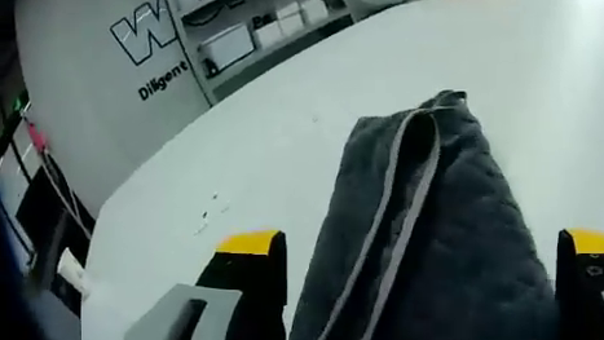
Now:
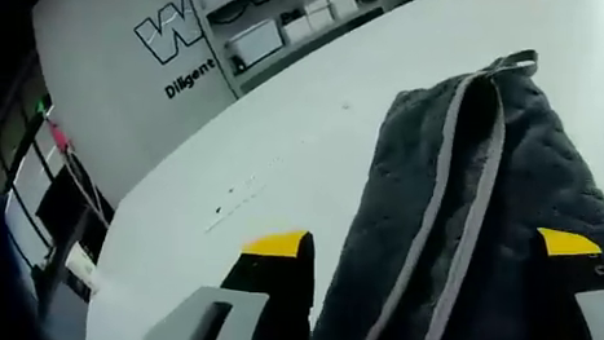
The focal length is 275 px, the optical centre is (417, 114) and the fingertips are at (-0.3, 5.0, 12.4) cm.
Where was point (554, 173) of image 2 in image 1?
[478, 187]
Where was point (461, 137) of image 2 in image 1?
[404, 159]
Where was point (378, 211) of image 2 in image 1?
[343, 212]
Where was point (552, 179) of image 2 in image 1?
[477, 191]
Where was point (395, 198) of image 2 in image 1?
[356, 202]
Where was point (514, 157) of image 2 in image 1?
[446, 173]
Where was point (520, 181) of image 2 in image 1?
[451, 192]
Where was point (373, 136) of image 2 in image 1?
[339, 151]
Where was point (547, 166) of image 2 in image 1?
[473, 181]
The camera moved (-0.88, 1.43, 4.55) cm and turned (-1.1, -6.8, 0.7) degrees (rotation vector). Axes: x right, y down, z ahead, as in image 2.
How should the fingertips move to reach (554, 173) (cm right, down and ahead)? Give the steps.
Same point in image 1: (478, 187)
Lens distortion: too large to triangulate
Estimated depth ≈ 13.2 cm
Right of the camera ≈ 7.3 cm
Down from the camera ≈ 3.2 cm
From the fingertips = (right, down, depth) − fingertips = (7.3, 3.2, 13.2) − (-0.3, 5.0, 12.4) = (7.6, -1.8, 0.8) cm
Between the fingers? no
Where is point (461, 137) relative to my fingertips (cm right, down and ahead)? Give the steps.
Same point in image 1: (404, 159)
Lens distortion: small
With the camera's turn undone = (404, 159) rotated by (1.1, 6.8, -0.7) degrees = (437, 154)
Shift in x = 437 − 461 = -24 px
Pixels from centre = 437 − 417 = 20 px
Depth = (focal length × move right − pixels from centre × move ahead) / shift = (275 × (-0.88) − 20 × 4.55) / (-24) = (-242 − 91) / (-24) = -333 / (-24) = 13.9 cm
Right of the camera = (x − centre x) × depth / focal length = (461 − 417) × 13.9 / 275 = 2.2 cm
Down from the camera = (y − centre y) × depth / focal length = (137 − 114) × 13.9 / 275 = 1.2 cm
From the fingertips = (right, down, depth) − fingertips = (2.2, 1.2, 13.9) − (-0.3, 5.0, 12.4) = (2.5, -3.8, 1.5) cm
Between the fingers? no
